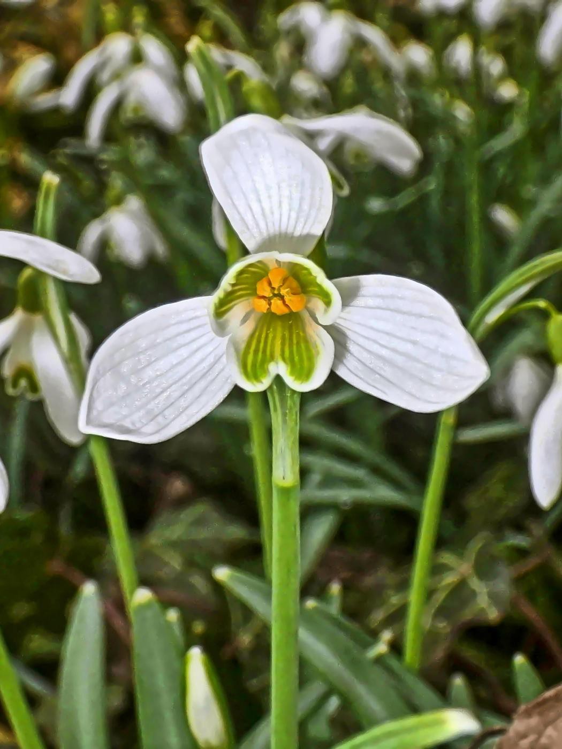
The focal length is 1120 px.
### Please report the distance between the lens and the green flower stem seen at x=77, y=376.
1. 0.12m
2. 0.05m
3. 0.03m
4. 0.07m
1

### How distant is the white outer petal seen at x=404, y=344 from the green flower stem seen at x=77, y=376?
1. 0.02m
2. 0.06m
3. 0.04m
3

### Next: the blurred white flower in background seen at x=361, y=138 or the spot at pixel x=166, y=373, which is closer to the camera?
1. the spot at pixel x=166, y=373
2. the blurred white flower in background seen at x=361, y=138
1

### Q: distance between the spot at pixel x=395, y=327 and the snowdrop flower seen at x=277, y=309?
0.01m.

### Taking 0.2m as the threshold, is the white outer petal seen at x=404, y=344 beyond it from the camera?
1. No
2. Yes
1

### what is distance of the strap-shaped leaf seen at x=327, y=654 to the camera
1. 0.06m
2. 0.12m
2

